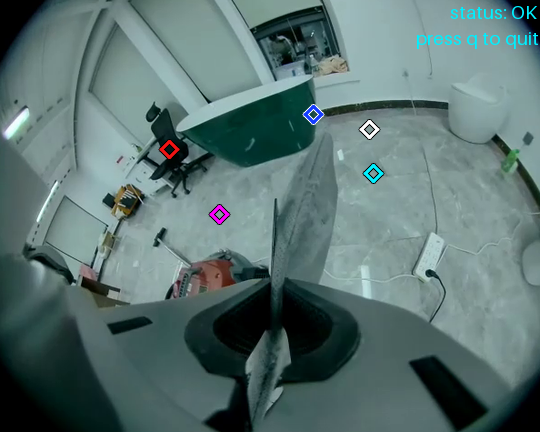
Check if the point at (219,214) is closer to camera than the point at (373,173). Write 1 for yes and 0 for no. 0
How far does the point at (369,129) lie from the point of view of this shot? 90.8 cm
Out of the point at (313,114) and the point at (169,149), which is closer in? the point at (313,114)
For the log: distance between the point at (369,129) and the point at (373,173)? 55.8 cm
